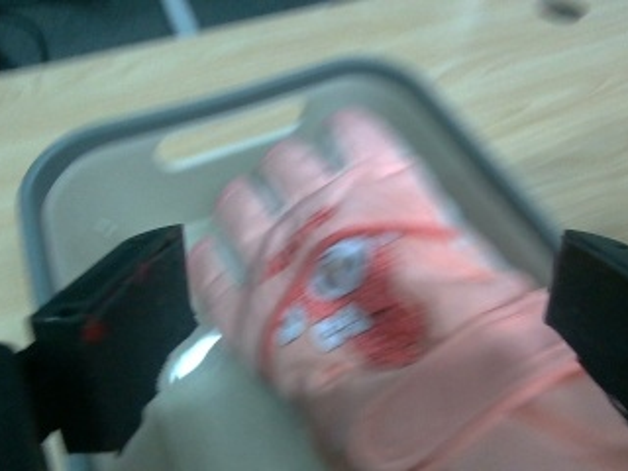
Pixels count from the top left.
### Seen from the camera, which is farther off, the spot at (x=230, y=387) or the spot at (x=313, y=28)? Reply in plain English.
The spot at (x=313, y=28) is farther.

### Distance of the spot at (x=373, y=46) from camera < 25 cm?
no

### Which is closer to the camera if you compare the spot at (x=479, y=104) and the spot at (x=48, y=367)? Reply in plain English.
The spot at (x=48, y=367) sits closer.

### Give me the range from the camera to the spot at (x=470, y=63). Reply in plain English.
I'd say 37.0 cm.

### What's the distance to the spot at (x=246, y=40) from the camera position? Reply in plain English.
It's about 37.7 cm away.

### Could you tell me how far apart the spot at (x=313, y=28) and the spot at (x=470, y=63) really are? Reply in plain English.
About 14.5 cm, straight-line.

